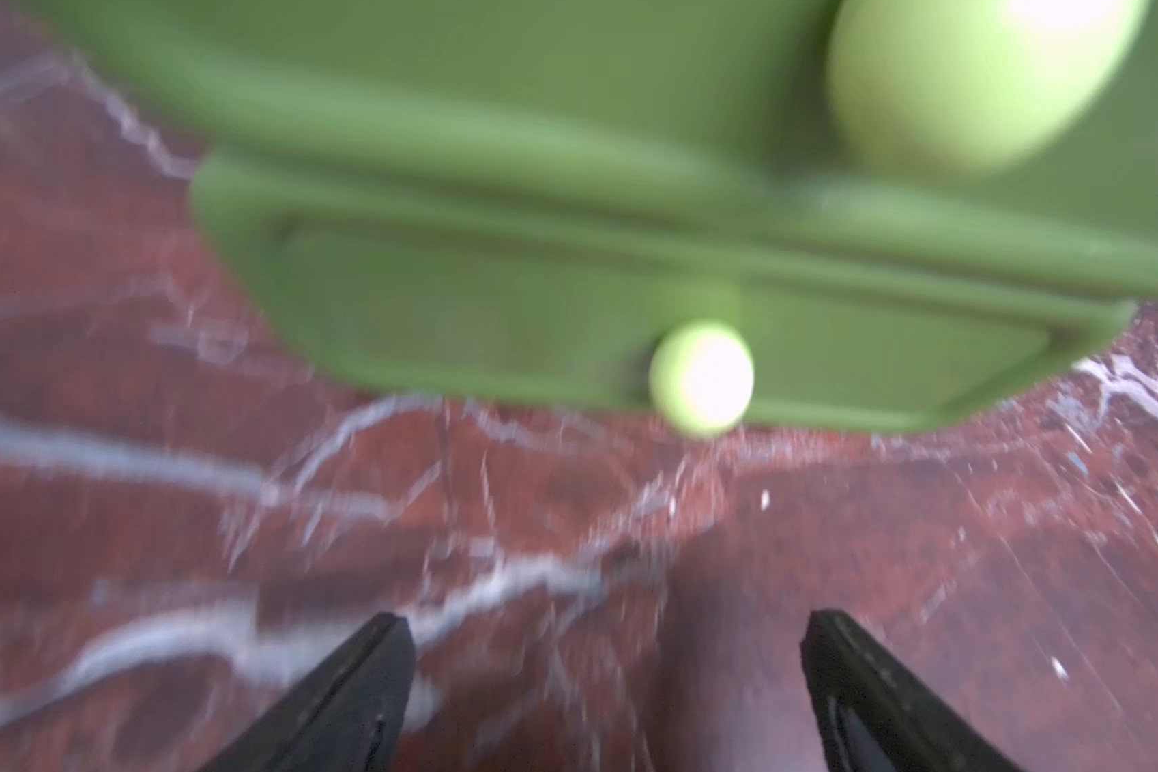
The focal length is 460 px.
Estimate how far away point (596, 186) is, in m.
0.068
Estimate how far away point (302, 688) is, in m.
0.071
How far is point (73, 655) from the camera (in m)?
0.096
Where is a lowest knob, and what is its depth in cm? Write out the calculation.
Position in the image: (702, 378)
Edges: (701, 321), (701, 438)
Span in pixels = 438 − 321 = 117 px
Actual span ≈ 2.3 cm
Distance from the camera = focal length × actual span / span in pixels = 460 × 2.3 / 117 = 9.0 cm
